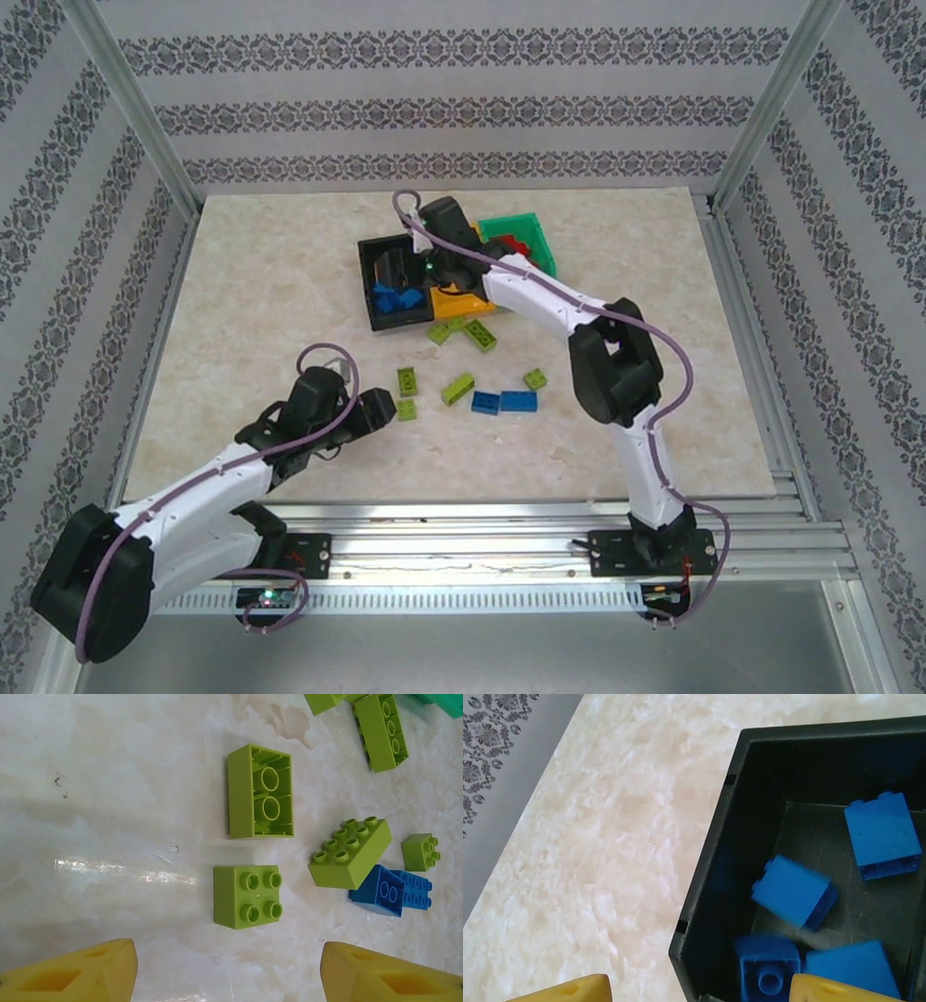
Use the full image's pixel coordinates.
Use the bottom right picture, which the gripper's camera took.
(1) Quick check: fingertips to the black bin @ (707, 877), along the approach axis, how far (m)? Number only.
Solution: 0.087
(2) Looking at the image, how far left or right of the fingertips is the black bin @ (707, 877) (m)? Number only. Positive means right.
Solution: +0.004
